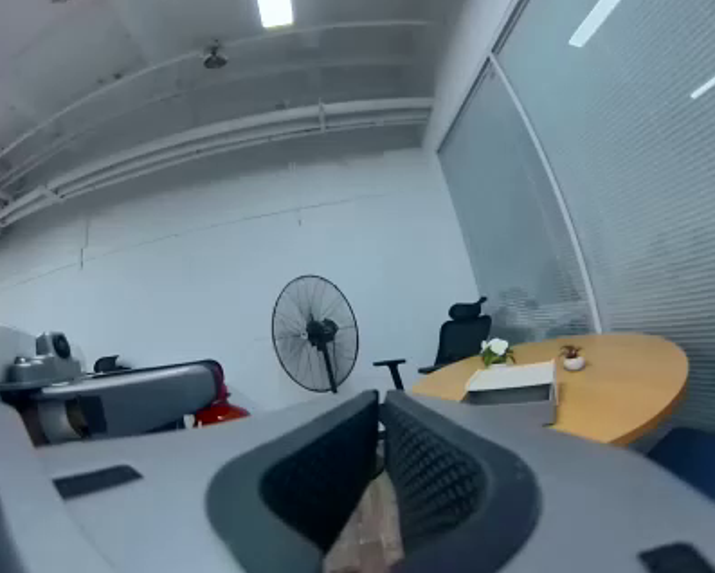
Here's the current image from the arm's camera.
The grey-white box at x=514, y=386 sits 0.6 meters from the camera.
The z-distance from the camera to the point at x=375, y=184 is 2.4 meters.
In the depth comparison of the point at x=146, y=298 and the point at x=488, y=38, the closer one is the point at x=488, y=38.
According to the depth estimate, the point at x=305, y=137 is 2.5 meters from the camera.
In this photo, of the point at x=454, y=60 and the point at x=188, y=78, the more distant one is the point at x=188, y=78.
